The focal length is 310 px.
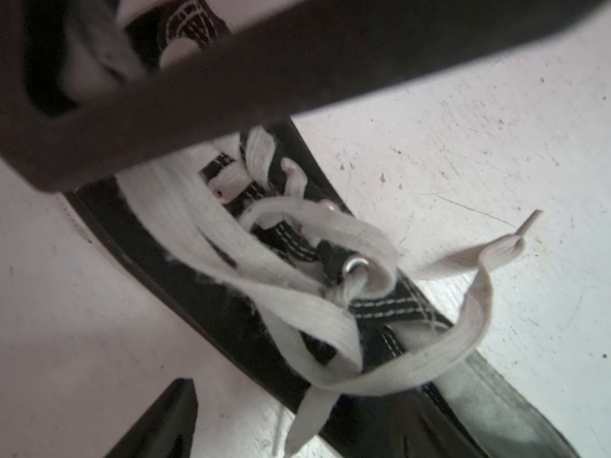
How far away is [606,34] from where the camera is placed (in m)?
0.17

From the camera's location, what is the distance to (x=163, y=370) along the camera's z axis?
12.6 centimetres

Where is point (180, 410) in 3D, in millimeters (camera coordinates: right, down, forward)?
(-36, 48, 86)

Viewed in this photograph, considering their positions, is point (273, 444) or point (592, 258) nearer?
point (273, 444)

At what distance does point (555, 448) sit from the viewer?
9.2 cm

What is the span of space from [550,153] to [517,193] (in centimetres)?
2.8

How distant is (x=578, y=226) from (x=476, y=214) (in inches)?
2.21

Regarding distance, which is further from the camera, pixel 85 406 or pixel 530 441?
pixel 85 406

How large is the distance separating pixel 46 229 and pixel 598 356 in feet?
0.85

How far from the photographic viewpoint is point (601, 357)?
16.1 cm

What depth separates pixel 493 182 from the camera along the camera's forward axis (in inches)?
6.16

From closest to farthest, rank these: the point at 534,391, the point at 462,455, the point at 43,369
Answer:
1. the point at 462,455
2. the point at 43,369
3. the point at 534,391

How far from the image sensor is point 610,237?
166 mm

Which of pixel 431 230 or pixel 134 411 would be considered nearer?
pixel 134 411

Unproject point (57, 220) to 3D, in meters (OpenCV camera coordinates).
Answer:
(-0.103, -0.004, 0.122)

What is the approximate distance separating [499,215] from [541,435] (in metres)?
0.09

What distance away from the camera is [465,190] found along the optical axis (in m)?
0.15

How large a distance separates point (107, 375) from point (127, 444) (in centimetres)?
6.9

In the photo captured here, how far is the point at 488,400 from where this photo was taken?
10.0cm

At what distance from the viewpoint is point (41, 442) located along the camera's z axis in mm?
117

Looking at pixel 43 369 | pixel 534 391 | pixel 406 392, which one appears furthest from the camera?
pixel 534 391

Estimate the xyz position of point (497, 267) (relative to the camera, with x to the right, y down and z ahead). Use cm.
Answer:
(9.2, 1.7, 15.4)

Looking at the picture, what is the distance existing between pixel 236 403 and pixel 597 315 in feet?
0.59
